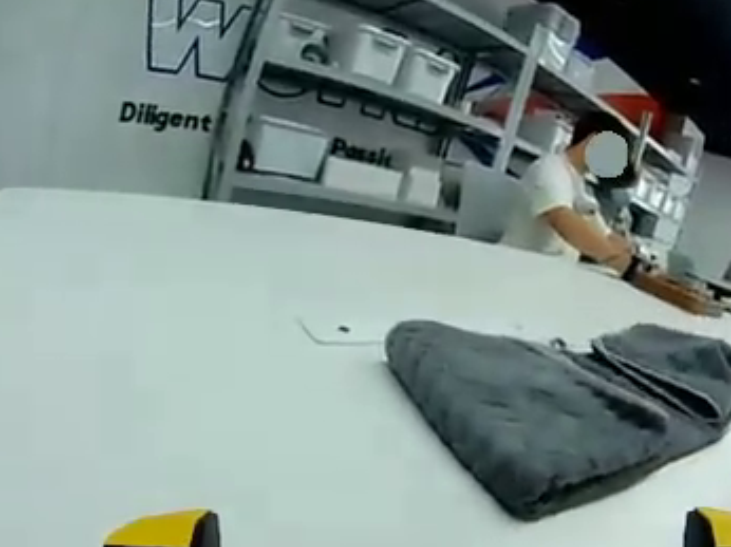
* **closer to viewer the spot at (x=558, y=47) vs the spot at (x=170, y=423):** spot at (x=170, y=423)
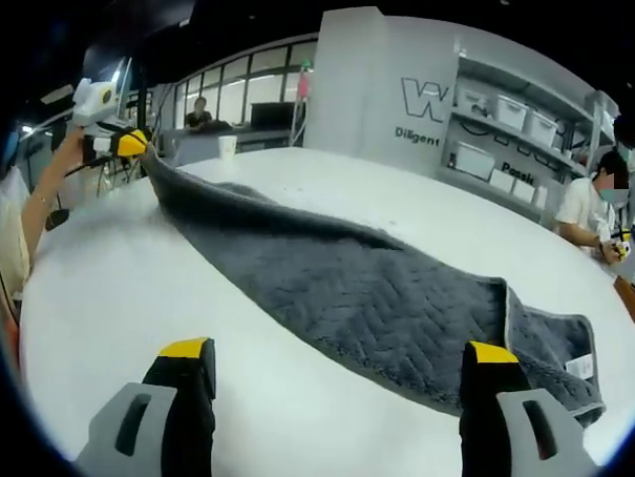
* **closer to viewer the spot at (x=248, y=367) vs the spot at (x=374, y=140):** spot at (x=248, y=367)
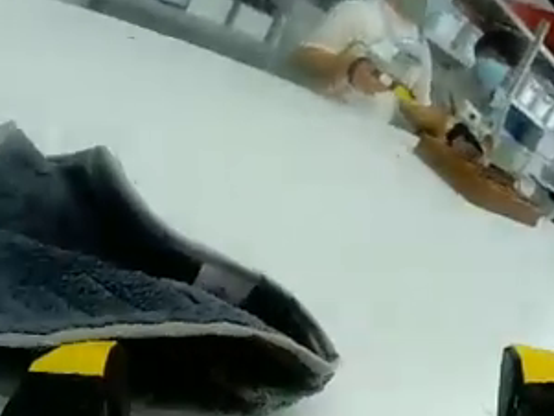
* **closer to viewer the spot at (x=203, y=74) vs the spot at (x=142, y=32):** spot at (x=203, y=74)
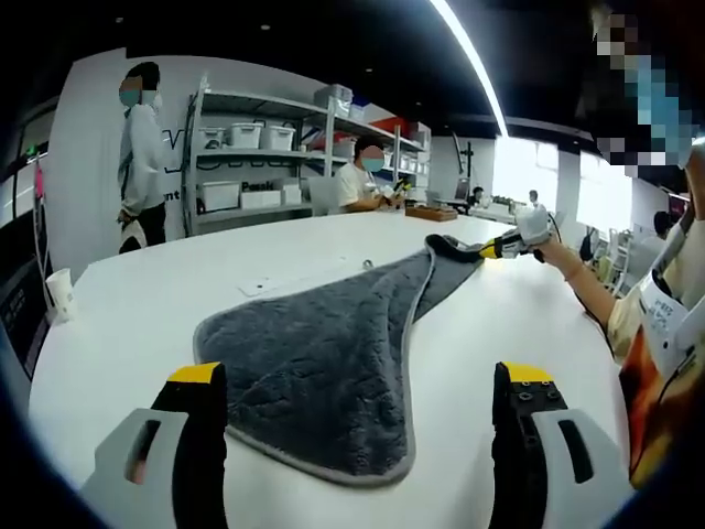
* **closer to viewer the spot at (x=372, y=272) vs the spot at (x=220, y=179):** spot at (x=372, y=272)
